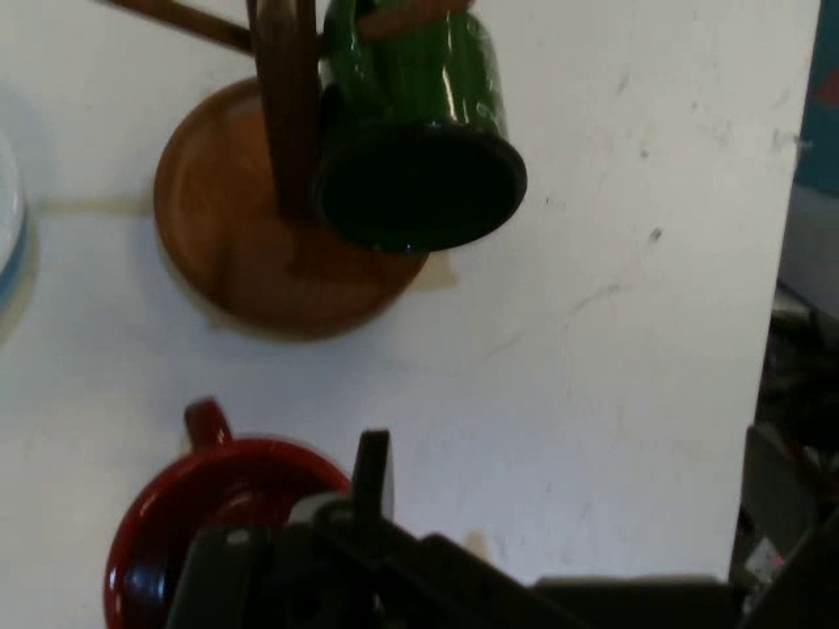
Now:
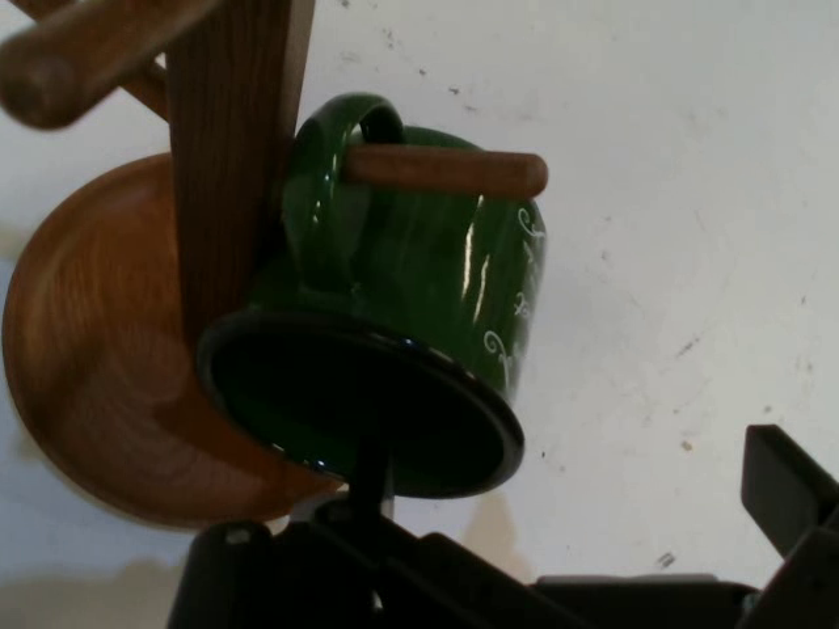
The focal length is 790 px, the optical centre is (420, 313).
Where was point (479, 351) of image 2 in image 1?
[477, 116]
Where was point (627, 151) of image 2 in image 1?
out of view
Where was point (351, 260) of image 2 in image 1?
[381, 93]
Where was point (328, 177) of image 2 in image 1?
[351, 45]
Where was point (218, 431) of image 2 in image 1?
[329, 266]
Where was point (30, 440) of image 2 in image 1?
[215, 318]
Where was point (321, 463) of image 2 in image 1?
[408, 246]
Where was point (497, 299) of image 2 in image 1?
[475, 82]
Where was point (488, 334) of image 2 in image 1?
[478, 106]
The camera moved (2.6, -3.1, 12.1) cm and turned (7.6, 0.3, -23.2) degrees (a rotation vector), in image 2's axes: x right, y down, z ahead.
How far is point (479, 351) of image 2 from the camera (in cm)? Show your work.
In image 1: (477, 116)
Lens distortion: small
With the camera's turn undone = (477, 116) rotated by (-7.6, -0.3, 23.2) degrees = (523, 258)
Shift in y = 258 - 351 = -93 px
Pixels from centre = 258 - 313 = -55 px
Depth = (focal length × move down - pixels from centre × move ahead) / shift = (790 × (-3.1) - (-55) × 12.1) / (-93) = (-2449 - (-665.5)) / (-93) = -1783.5 / (-93) = 19.2 cm
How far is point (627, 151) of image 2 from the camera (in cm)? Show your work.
In image 1: out of view, so can't triangulate
Depth ≈ 40.2 cm
